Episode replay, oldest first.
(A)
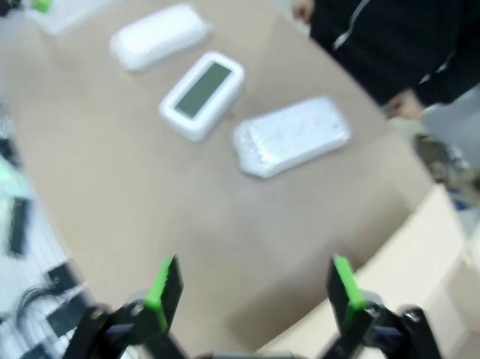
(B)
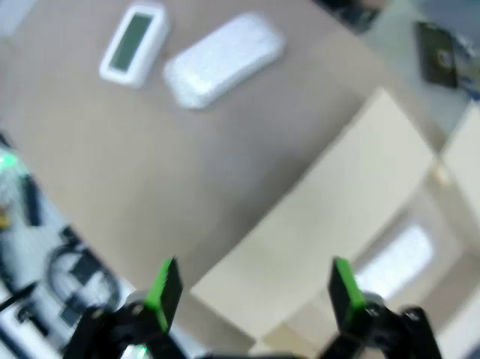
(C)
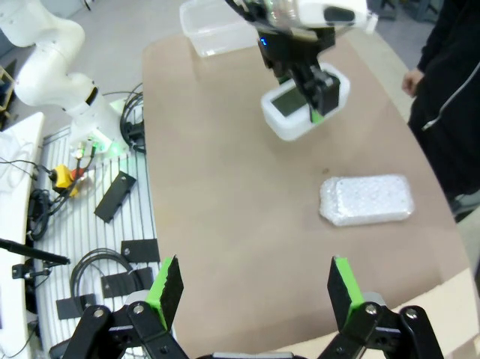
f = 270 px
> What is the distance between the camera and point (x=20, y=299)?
Around 56.4 centimeters.
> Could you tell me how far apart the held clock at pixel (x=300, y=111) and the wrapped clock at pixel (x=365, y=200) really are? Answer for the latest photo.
I'd say 19.5 centimeters.
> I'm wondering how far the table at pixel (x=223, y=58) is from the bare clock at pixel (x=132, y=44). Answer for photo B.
About 15.0 centimeters.
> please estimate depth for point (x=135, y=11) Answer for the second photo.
I'd say 35.2 centimeters.
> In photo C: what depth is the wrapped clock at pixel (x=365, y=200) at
It's about 43.6 centimeters away.
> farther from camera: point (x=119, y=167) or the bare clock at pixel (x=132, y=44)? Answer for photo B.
Point (x=119, y=167) lies farther out.
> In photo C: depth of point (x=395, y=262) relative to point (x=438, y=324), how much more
Roughly 15.2 centimeters.
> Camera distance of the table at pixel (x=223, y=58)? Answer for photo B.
Approximately 34.9 centimeters.
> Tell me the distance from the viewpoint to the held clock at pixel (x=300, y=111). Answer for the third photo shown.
Somewhere near 37.0 centimeters.
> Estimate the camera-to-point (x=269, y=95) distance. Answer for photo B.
It's about 40.2 centimeters away.
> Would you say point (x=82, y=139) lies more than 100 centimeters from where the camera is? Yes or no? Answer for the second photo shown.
no
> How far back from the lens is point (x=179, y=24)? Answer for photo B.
39.5 centimeters.
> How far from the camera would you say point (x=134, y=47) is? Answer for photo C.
Maybe 221.3 centimeters.
